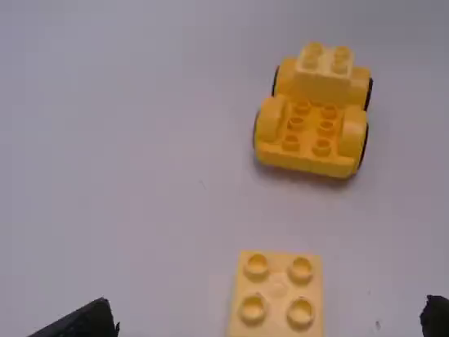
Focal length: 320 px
Q: I want to touch the lighter brick near (324, 70). How should I move, in my own frame?
A: right 3.1 cm / up 5.9 cm / forward 12.1 cm
